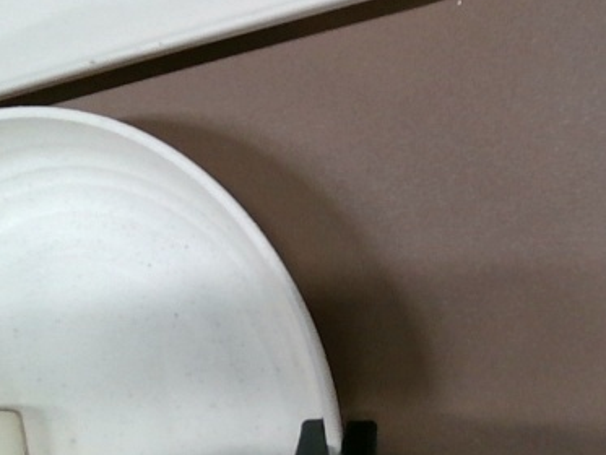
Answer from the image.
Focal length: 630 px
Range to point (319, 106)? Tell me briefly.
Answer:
Close to 6.9 inches.
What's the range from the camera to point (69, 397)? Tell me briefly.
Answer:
8.0 inches.
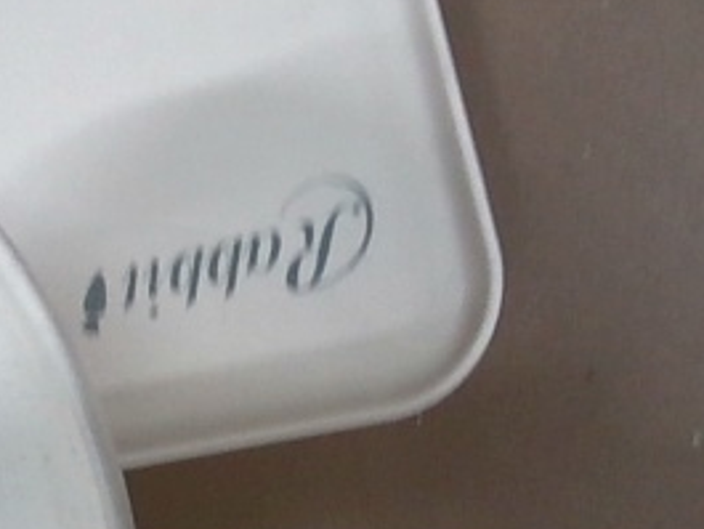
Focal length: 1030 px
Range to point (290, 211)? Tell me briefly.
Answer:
Close to 10.7 inches.
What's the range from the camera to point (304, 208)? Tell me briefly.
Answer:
10.7 inches.
